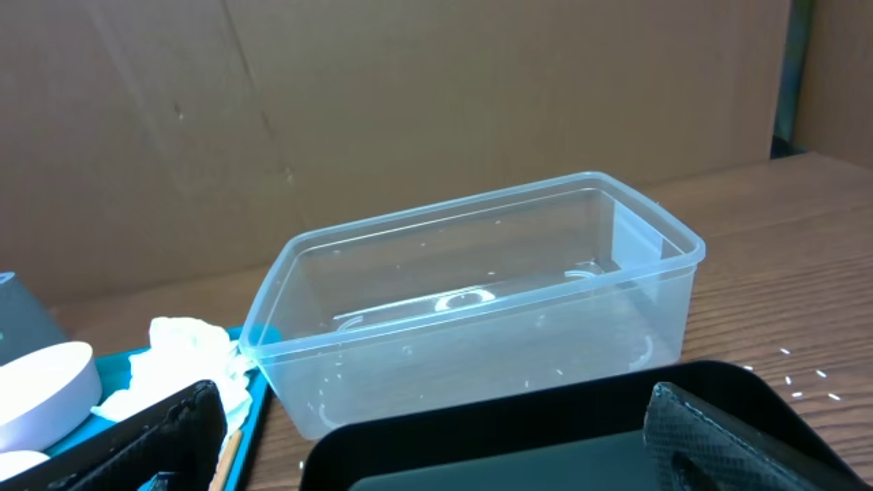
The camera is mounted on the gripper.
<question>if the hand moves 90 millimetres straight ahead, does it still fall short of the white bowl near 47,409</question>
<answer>yep</answer>
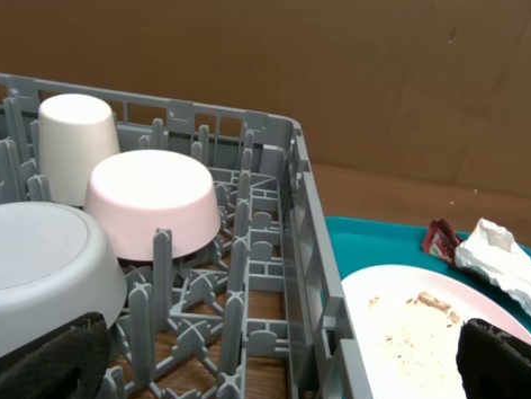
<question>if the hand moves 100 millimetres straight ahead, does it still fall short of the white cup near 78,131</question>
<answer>yep</answer>
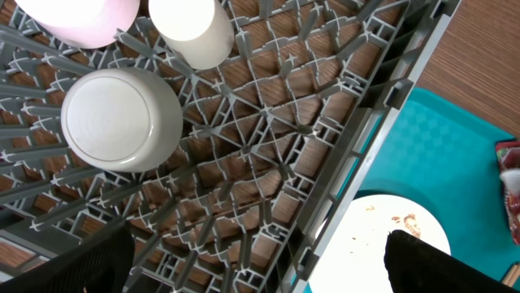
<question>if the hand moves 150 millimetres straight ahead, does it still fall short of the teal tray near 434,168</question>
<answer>yep</answer>
